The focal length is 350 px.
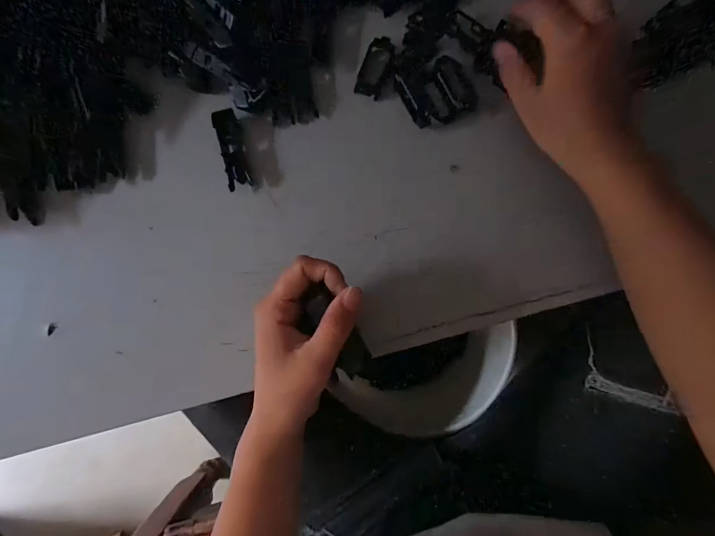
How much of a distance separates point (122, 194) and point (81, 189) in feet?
0.101

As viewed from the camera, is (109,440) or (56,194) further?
(109,440)

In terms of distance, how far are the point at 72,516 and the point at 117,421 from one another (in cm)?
88.8

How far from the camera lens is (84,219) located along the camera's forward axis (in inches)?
11.84

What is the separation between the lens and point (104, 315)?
307 millimetres

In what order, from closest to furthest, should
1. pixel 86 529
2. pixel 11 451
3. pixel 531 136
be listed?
1. pixel 531 136
2. pixel 11 451
3. pixel 86 529

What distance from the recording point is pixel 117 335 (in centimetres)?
30.8

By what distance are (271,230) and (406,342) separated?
0.149m

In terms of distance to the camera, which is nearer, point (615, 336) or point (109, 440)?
point (615, 336)

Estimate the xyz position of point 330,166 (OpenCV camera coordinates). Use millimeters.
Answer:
(-24, -88, 306)

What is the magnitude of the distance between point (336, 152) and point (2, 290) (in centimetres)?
30.5

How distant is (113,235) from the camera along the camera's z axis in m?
0.304

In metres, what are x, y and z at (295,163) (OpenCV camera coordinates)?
(-0.053, -0.090, 0.304)

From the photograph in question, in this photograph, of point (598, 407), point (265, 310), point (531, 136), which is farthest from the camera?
point (598, 407)

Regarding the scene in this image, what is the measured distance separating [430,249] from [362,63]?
6.64 inches

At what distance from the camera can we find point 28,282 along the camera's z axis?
0.976 feet

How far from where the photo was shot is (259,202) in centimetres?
30.2

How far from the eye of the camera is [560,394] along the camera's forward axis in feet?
1.246

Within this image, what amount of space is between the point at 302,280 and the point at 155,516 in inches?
25.15

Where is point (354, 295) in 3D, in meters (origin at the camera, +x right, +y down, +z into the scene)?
(-0.002, 0.017, 0.223)

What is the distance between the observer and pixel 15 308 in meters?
0.297

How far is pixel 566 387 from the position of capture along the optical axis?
37.5cm

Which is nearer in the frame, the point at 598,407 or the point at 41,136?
the point at 41,136
